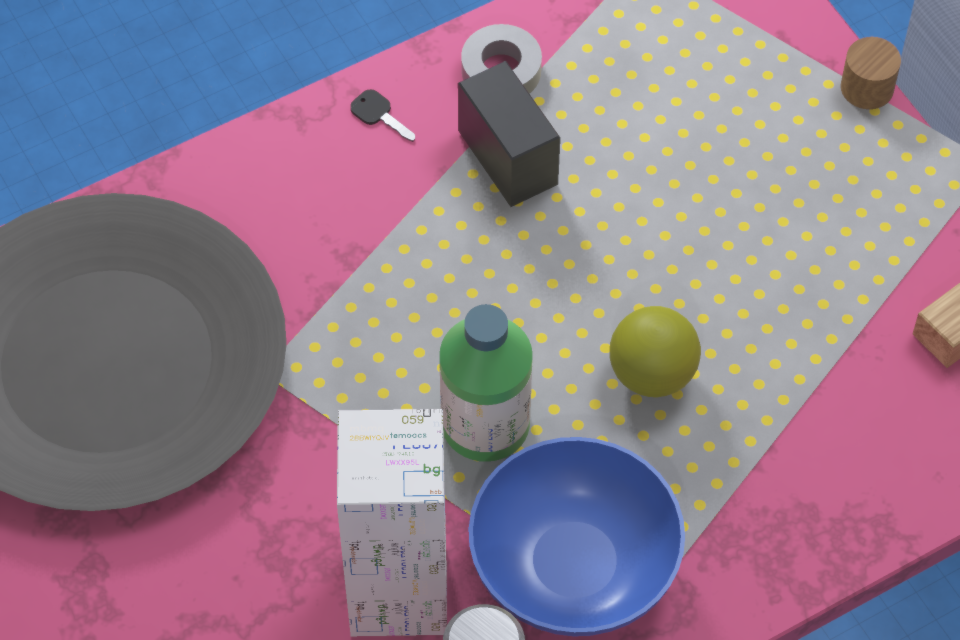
**Question:** How far is the cylinder located at x=870, y=72 from me, looking through this camera? Roughly is fine. Write numbers in words.
**Answer:** one hundred ninety-nine centimetres

**Question:** Please tell me the depth of the key located at x=377, y=112 as seen from the camera. Roughly is fine. Write numbers in words.
**Answer:** two hundred two centimetres

**Question:** What's the depth of the bottle located at x=485, y=385 in this frame? Roughly is fine. Write numbers in words.
**Answer:** one hundred seventy-seven centimetres

**Question:** What's the distance from my viewpoint to the block located at x=508, y=133? Roughly is fine. Write numbers in words.
**Answer:** one hundred ninety-three centimetres

